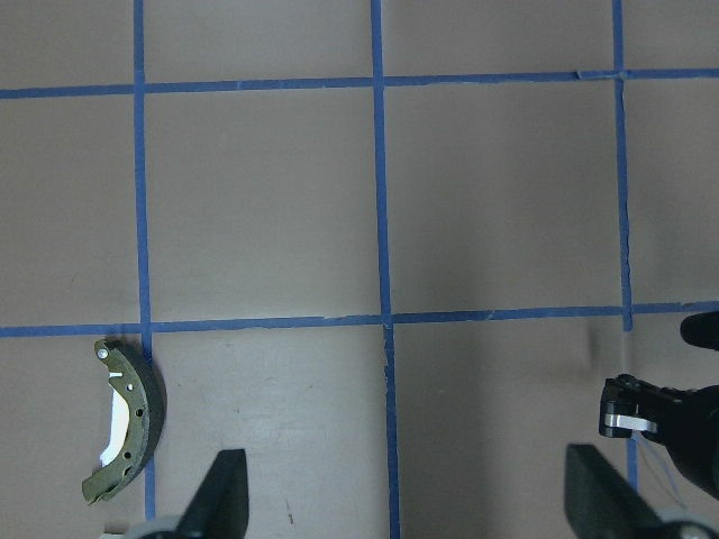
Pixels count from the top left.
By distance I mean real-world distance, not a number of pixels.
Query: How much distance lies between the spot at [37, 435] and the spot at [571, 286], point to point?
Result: Just about 21.7 in.
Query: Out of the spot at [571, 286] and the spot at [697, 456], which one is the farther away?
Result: The spot at [571, 286] is deeper.
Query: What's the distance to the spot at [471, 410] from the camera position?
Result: About 20.5 in from the camera.
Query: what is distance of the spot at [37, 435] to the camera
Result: The spot at [37, 435] sits about 20.2 in away.
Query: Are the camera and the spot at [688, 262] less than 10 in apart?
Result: no
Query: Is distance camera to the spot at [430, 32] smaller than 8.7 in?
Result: no
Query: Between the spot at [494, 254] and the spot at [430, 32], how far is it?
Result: 9.2 in or so.
